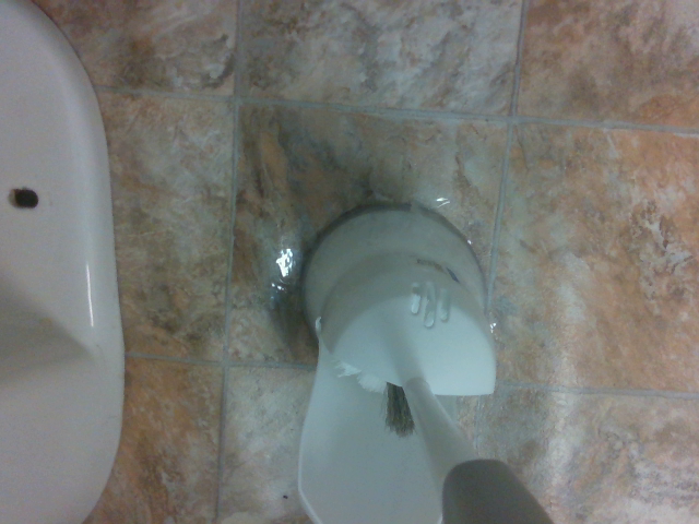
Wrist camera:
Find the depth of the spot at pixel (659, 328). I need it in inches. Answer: Its depth is about 19.4 inches.
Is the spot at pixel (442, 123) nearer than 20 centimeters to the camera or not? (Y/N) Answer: N
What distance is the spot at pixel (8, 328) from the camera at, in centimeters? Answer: The camera is 46.2 centimeters from the spot at pixel (8, 328).
